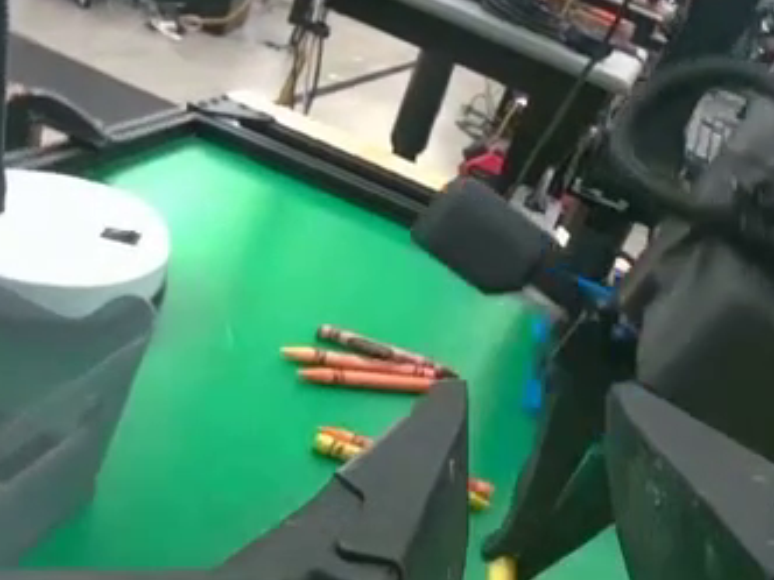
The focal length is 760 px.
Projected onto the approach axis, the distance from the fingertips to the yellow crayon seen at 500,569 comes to 107mm.
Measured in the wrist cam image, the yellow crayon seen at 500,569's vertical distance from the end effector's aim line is 120mm down.
